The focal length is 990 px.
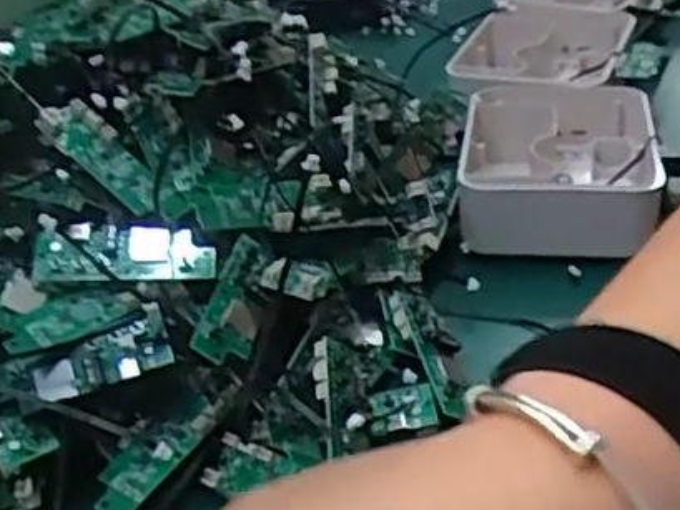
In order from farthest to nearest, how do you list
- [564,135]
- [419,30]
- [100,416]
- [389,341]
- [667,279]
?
[419,30] > [564,135] > [389,341] > [100,416] > [667,279]

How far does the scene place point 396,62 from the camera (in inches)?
30.62

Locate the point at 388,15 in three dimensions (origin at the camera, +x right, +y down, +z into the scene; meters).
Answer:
(0.038, -0.189, 0.779)

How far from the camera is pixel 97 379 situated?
0.368m

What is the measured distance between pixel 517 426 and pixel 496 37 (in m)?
0.453

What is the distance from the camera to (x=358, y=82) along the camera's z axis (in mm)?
529

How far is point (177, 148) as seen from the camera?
0.438 m

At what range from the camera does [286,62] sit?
0.486 metres

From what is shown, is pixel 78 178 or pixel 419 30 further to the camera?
pixel 419 30

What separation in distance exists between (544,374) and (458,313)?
0.230 meters

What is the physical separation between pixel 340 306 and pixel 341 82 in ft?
0.489

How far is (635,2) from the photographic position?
26.72 inches

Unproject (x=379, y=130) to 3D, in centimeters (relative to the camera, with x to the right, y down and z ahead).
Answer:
(2.2, -7.0, 55.2)

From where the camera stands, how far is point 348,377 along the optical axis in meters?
0.392

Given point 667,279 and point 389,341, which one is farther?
point 389,341

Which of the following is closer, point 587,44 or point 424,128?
point 424,128

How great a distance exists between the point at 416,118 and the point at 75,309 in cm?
22.7

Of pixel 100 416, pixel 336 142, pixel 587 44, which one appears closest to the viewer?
pixel 100 416

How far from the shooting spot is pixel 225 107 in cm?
45.2

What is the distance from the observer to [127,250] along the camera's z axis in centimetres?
39.4

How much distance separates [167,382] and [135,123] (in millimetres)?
122

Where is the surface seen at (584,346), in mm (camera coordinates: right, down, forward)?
(61, 23, 245)

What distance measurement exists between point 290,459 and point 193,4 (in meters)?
0.223
